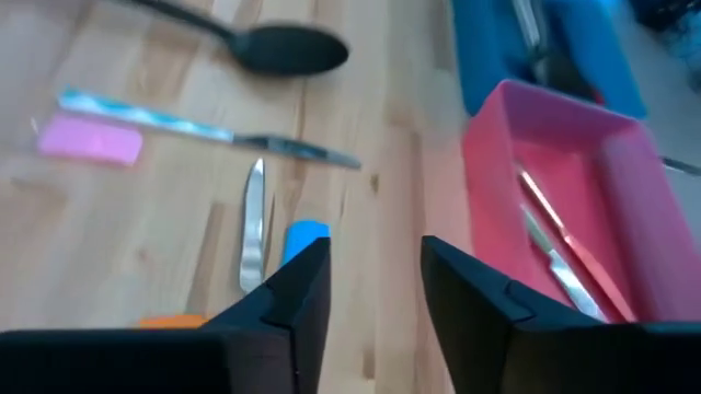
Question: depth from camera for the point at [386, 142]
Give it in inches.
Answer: 13.2 inches.

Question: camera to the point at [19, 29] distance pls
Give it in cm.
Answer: Its depth is about 27.1 centimetres.

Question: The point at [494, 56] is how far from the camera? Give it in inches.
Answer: It's roughly 13.6 inches from the lens.

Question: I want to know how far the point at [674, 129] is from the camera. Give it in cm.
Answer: 218.2 centimetres from the camera.

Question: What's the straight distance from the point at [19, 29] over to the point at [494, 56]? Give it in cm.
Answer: Estimated: 40.2 centimetres.

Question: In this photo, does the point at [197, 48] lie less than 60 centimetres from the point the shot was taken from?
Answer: Yes

